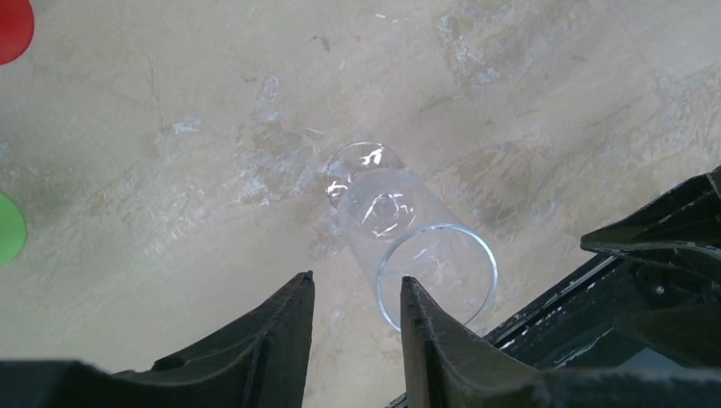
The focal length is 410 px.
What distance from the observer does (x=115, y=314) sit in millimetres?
391

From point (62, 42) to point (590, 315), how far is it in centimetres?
56.7

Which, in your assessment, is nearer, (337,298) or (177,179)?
(177,179)

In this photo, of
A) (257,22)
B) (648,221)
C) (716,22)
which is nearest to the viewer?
(648,221)

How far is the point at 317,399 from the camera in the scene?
43.2 centimetres

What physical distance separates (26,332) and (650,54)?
645mm

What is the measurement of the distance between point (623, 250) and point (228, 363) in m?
0.24

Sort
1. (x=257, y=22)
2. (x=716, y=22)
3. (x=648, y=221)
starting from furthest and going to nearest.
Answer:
1. (x=716, y=22)
2. (x=257, y=22)
3. (x=648, y=221)

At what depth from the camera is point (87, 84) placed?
34.9 cm

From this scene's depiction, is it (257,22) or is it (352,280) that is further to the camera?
(352,280)

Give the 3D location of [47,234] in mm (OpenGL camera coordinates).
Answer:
(-273, -27, -370)

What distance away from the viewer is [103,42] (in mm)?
344

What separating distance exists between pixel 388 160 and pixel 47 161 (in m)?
0.29

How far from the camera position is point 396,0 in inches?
14.11

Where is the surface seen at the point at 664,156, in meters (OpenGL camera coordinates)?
(0.319, 0.050, -0.415)

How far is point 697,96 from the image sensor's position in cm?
40.6

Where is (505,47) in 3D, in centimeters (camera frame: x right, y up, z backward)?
(13.4, 14.4, -37.6)

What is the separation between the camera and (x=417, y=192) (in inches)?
15.59

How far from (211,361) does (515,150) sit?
1.241 ft

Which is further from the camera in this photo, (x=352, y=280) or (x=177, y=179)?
(x=352, y=280)

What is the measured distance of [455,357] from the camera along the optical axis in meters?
0.07

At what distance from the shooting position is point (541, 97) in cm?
38.9

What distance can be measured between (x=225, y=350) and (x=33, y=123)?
37.7 centimetres
